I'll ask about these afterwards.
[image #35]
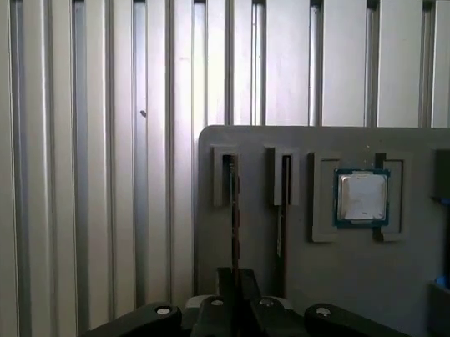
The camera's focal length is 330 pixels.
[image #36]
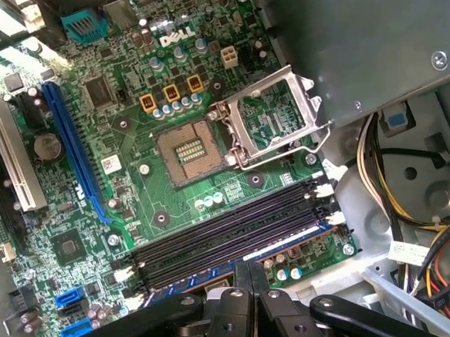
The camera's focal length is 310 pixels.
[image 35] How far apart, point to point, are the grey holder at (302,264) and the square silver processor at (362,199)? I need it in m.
0.058 m
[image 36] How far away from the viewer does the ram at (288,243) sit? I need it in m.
0.192 m
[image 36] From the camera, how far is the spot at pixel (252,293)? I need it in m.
0.123 m
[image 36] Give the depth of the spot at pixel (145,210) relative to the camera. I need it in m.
0.224 m
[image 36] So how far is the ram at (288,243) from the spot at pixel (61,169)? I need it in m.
0.172 m
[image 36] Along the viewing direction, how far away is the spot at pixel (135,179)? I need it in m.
0.225 m
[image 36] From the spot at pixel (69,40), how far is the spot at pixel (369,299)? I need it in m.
0.291 m
